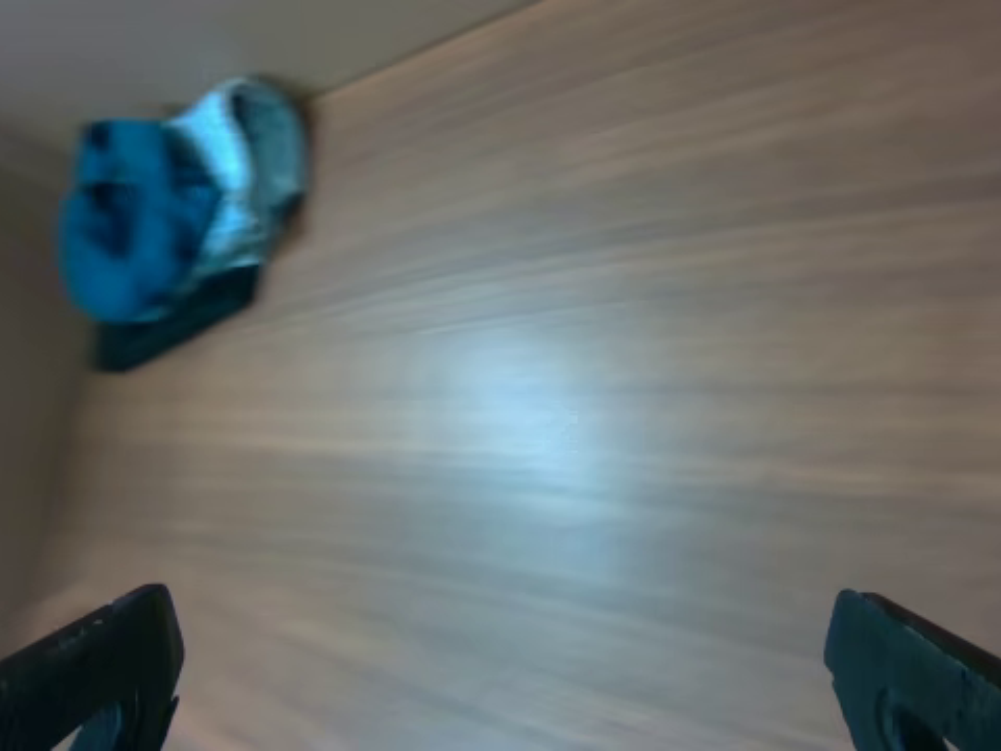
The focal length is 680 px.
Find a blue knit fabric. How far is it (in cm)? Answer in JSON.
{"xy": [138, 209], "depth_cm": 68.3}
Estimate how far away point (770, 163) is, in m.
0.403
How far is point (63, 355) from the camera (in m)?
0.883
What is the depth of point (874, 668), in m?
0.084
